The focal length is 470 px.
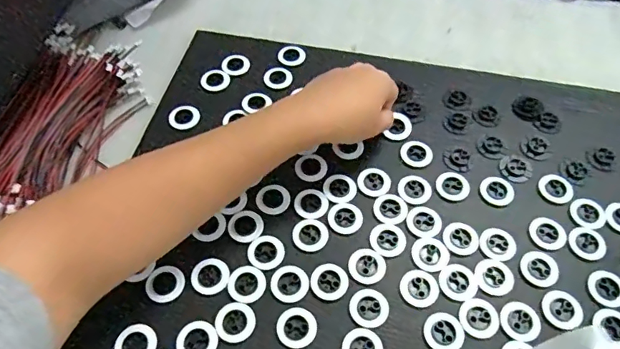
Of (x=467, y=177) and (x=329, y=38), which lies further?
(x=329, y=38)

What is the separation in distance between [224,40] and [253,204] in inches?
8.18

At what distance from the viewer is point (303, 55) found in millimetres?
494

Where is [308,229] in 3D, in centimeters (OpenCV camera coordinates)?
(-0.1, 4.5, 38.3)

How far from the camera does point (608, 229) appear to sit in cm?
38.5

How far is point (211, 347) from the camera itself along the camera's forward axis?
1.093 ft

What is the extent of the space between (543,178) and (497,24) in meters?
0.21

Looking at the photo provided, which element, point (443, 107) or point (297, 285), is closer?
point (297, 285)

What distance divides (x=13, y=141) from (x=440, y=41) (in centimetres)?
43.0

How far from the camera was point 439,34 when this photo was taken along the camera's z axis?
525mm

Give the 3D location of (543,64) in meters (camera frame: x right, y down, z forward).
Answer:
(0.247, -0.117, 0.500)

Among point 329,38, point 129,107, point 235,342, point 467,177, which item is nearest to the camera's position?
point 235,342

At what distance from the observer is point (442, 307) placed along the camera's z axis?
349 millimetres

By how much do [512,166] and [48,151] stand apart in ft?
1.33

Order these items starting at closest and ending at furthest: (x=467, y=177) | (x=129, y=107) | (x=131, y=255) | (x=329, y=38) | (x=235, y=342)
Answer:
(x=131, y=255), (x=235, y=342), (x=467, y=177), (x=129, y=107), (x=329, y=38)

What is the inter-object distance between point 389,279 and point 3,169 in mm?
323

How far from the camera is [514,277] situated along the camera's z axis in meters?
0.36

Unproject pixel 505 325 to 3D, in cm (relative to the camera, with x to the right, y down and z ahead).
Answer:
(14.2, 10.9, 34.1)

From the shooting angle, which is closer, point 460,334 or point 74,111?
point 460,334

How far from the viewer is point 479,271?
1.194 feet

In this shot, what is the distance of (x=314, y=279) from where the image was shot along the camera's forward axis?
1.178ft

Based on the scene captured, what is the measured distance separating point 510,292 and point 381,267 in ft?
0.32

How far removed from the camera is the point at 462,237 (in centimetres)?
37.9
